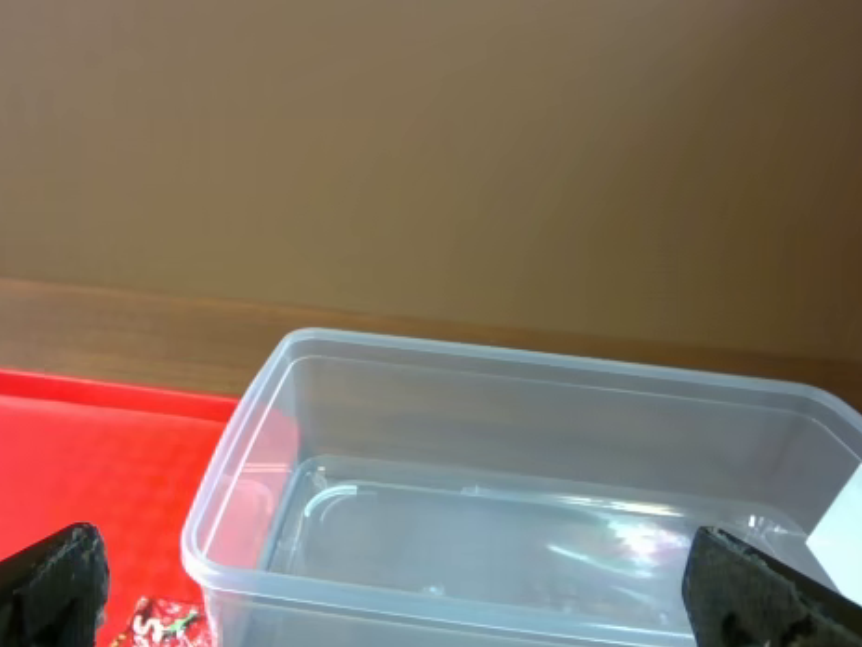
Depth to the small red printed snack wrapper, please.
About 26.2 cm
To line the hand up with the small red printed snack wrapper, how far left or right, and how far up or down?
10.2 cm left, 16.1 cm down
